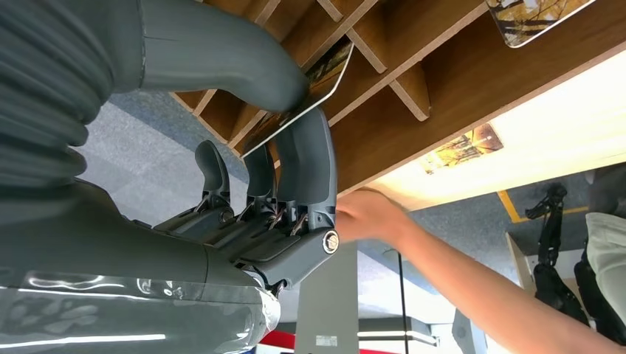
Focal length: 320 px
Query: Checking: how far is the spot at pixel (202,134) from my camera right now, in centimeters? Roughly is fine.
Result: Approximately 152 cm
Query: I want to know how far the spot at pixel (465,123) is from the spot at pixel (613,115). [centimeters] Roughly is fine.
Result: Approximately 28 cm
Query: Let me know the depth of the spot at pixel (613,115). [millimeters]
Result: Approximately 286 mm
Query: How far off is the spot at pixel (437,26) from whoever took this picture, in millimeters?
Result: Approximately 111 mm
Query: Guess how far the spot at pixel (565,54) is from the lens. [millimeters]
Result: Approximately 98 mm
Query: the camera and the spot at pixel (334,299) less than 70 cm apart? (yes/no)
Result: No
